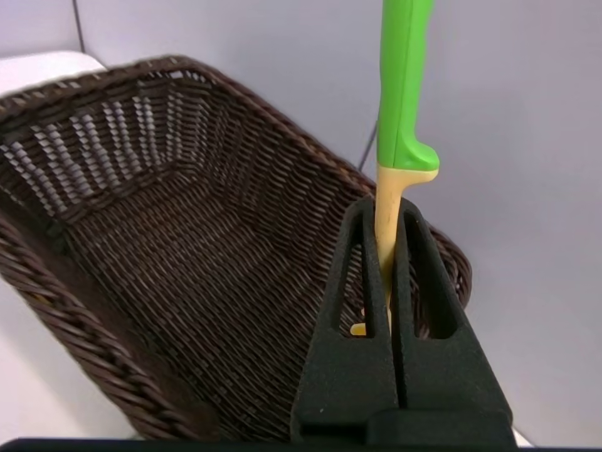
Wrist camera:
Q: Find the distance between the surface at (430,27) and the camera. Answer in m.
A: roughly 0.210 meters
Q: the depth at the surface at (44,148)? Answer in m.
A: roughly 0.290 meters
Q: What is the distance between the camera and the surface at (156,301)? Answer in m.
A: roughly 0.300 meters
